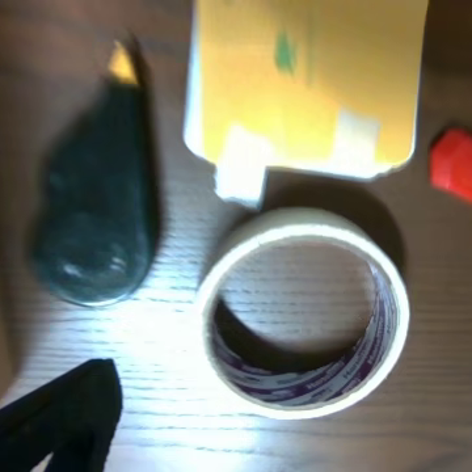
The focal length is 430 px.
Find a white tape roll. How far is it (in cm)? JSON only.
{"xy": [296, 395], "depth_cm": 19.3}
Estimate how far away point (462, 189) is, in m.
0.181
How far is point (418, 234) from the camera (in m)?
0.195
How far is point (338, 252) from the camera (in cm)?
19.2
